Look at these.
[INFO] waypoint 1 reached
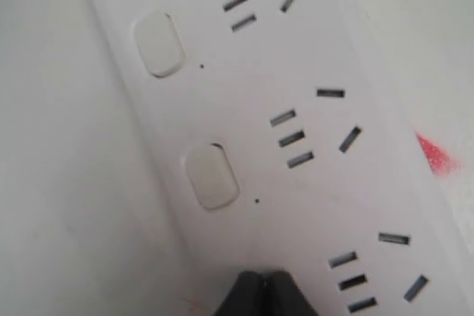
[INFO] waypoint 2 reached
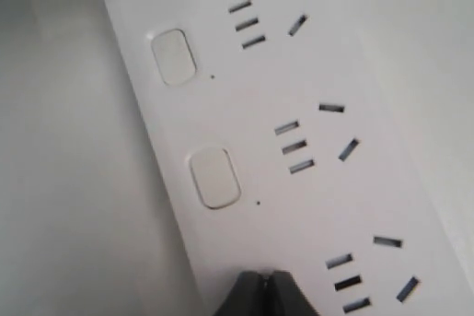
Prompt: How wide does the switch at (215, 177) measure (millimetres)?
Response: 13mm.

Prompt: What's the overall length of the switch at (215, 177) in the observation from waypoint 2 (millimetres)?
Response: 19mm.

